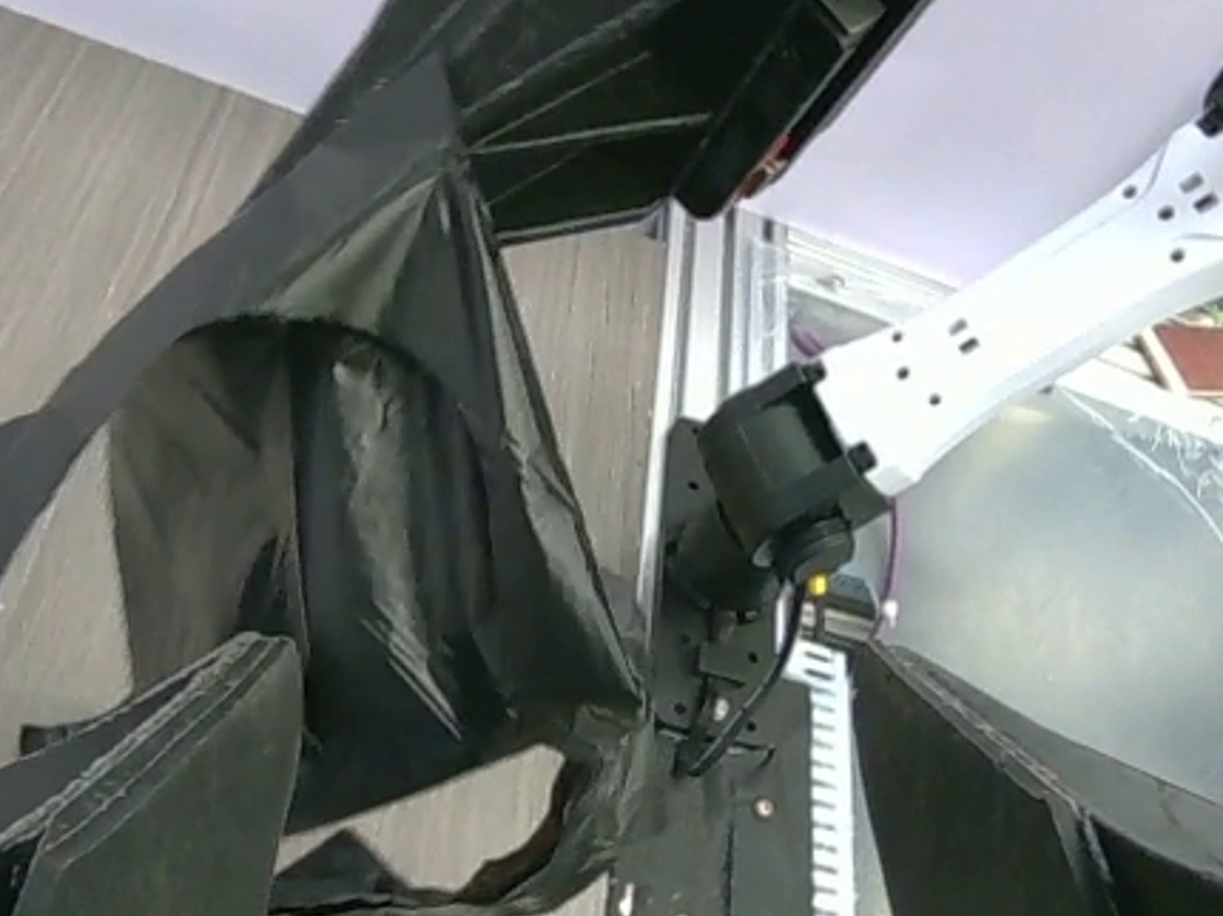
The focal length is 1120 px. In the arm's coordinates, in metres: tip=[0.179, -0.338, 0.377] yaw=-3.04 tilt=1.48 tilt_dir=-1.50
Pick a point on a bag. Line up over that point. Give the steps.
Bag: at (342, 482)
Where the gripper would land: (550, 694)
Error right in the picture ≈ -0.033 m
Error up in the picture ≈ 0.020 m
Picture right, in the arm's axes = (cos(yaw), sin(yaw)) = (cos(-3.04), sin(-3.04)) = (-0.995, -0.101)
Picture up, in the arm's axes = (-sin(yaw), cos(yaw)) = (0.101, -0.995)
Move = error right × picture right + error up × picture up = -0.033 × (-0.995, -0.101) + 0.020 × (0.101, -0.995) = (0.035, -0.017) m
Target = tip + move = (0.179, -0.338) + (0.035, -0.017) = (0.214, -0.355) m
Distance to move = √(0.035² + (-0.017)²) = 0.039 m
Lined up before moving (within 0.02 m)? 0.039 ≥ 0.02, so no
